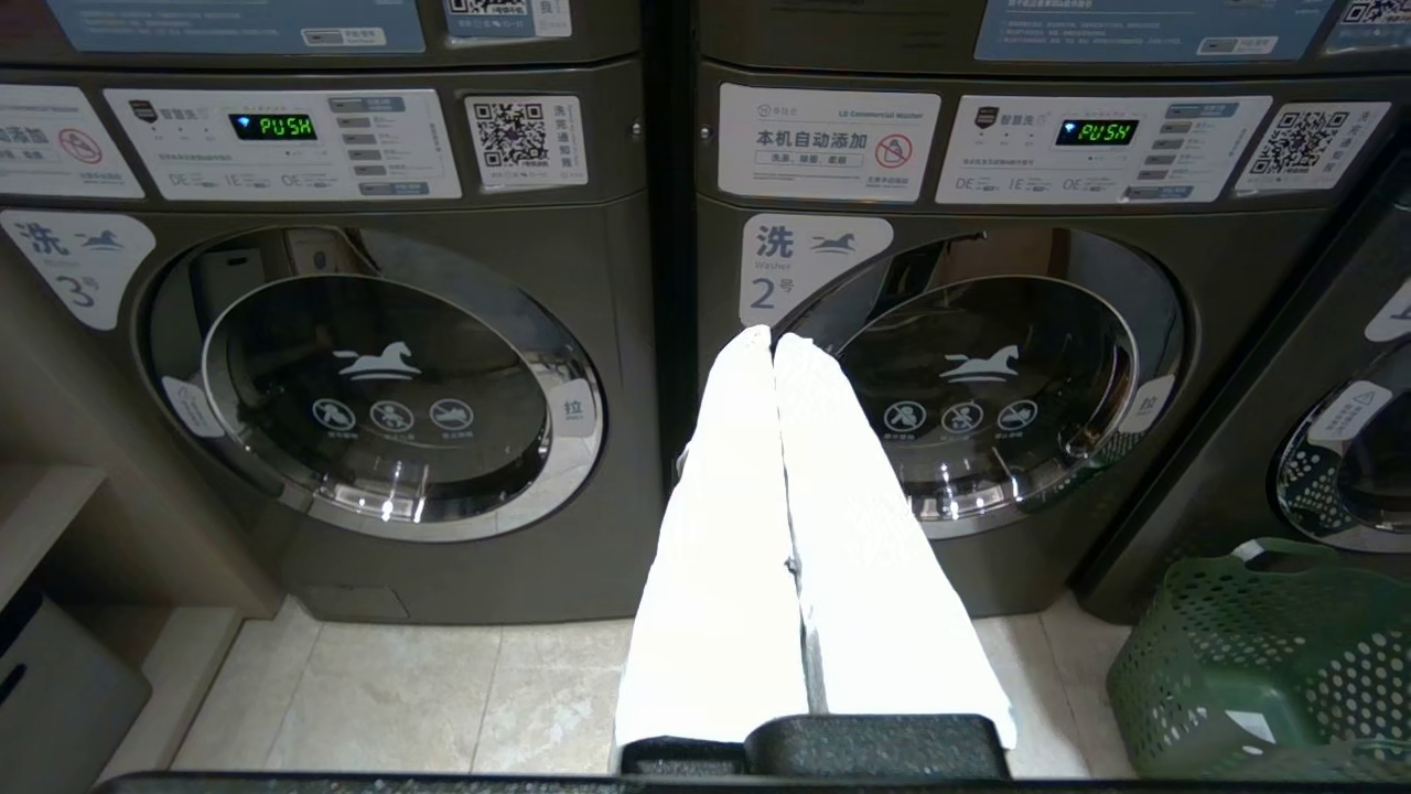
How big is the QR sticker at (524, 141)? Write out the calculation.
Real size ≈ 9.9 cm
Edges: (474, 142), (583, 140)
Apparent size = √((583 - 474)² + (142 - 140)²) = 109 px
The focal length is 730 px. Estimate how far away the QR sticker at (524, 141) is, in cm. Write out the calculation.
Depth = focal length · real size / apparent size = 730 · 9.9 / 109 = 66.3 cm
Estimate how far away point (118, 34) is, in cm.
57.9
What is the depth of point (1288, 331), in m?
0.865
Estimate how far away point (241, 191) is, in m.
0.682
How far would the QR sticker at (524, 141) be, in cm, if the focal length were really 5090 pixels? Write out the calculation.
Depth = focal length · real size / apparent size = 5090 · 9.9 / 109 = 462.3 cm
